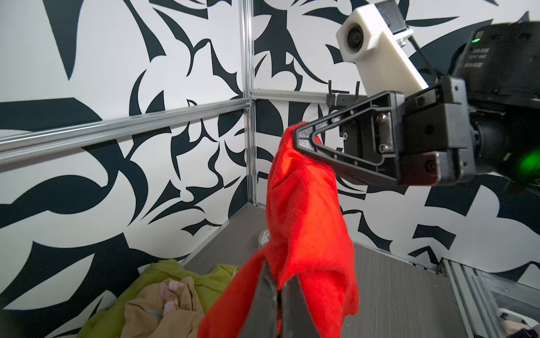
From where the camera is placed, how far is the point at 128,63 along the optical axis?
39.5 centimetres

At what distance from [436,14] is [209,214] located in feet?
2.77

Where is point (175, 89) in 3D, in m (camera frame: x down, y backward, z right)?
(-0.180, -0.497, -0.267)

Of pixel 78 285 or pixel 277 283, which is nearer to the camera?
pixel 277 283

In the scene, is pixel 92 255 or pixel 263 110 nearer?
pixel 92 255

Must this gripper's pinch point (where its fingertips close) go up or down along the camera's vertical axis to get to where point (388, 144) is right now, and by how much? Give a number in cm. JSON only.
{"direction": "up", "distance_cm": 6.2}

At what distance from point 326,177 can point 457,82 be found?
91 mm

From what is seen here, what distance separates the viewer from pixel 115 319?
39.4cm

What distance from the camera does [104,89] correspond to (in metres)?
0.37

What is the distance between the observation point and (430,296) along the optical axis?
19.78 inches

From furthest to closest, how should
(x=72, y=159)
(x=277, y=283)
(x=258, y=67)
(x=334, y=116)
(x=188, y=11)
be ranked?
(x=258, y=67), (x=188, y=11), (x=72, y=159), (x=334, y=116), (x=277, y=283)

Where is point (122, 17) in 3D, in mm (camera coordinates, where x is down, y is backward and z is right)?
(-269, -372, -306)

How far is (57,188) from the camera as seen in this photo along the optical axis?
1.148 feet

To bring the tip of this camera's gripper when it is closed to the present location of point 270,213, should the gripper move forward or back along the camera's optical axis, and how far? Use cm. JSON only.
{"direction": "forward", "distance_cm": 2.8}

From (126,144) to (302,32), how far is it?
573 millimetres

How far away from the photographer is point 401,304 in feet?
1.58

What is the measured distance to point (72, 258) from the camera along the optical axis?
38.5 centimetres

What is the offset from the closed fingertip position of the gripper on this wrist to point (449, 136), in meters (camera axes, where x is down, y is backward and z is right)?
(-0.065, -0.012, 0.099)

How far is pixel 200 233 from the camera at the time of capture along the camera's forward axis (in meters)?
0.66

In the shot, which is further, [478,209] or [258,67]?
[258,67]

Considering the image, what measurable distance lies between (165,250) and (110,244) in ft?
0.49

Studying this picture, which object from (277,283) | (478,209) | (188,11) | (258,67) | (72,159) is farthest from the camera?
(258,67)

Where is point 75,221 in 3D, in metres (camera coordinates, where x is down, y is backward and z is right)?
(0.111, -0.379, -0.406)

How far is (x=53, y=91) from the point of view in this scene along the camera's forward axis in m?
0.32

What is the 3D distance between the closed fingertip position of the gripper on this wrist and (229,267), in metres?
0.51

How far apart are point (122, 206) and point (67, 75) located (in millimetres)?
264

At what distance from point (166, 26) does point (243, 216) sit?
2.045 ft
